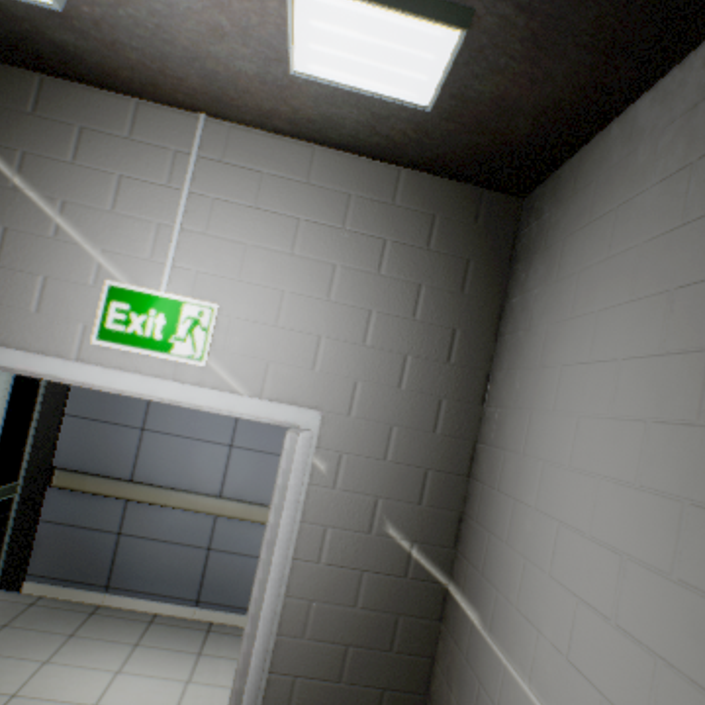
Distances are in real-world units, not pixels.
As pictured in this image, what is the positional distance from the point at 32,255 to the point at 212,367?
88cm

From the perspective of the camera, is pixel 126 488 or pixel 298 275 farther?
pixel 126 488

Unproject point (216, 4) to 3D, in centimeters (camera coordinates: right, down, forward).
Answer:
(-41, -107, 200)

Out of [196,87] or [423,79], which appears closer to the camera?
[423,79]

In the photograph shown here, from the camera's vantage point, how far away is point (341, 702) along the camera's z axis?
2741 mm

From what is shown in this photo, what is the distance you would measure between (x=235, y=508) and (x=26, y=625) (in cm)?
185

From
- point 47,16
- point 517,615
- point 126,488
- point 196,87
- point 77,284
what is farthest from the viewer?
point 126,488

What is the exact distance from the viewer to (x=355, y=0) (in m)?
1.72

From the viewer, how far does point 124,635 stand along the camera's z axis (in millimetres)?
5200

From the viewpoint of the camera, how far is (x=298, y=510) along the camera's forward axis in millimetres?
2761

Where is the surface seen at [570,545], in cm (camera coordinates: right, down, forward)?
(63, 56, 174)

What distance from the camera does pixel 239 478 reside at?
596 centimetres

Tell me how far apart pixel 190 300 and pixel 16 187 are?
87 cm

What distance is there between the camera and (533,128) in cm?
229

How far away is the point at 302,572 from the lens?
9.08ft

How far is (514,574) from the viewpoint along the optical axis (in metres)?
2.10

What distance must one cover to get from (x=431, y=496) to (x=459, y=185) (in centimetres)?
146

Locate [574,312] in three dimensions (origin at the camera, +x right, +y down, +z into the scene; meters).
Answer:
(0.76, -0.13, 2.08)

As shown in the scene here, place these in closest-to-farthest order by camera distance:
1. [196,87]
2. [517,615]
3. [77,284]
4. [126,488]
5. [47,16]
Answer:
1. [517,615]
2. [47,16]
3. [196,87]
4. [77,284]
5. [126,488]

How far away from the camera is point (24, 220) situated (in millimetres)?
2778

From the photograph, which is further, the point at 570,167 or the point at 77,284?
the point at 77,284

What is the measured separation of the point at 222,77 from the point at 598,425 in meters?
1.88

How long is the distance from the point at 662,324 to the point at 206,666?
15.2 feet
